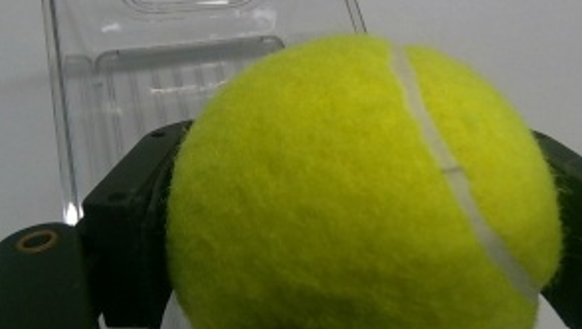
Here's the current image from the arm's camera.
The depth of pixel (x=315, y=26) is 0.235 m.
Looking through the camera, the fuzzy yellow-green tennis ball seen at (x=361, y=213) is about 0.049 m away.
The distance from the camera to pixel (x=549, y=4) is 0.279 m.
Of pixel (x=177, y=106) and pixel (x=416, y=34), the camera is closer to pixel (x=177, y=106).
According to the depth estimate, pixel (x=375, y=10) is 0.247 m from the camera.
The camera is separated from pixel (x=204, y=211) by 0.057 m.
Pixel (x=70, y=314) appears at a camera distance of 0.053 m.
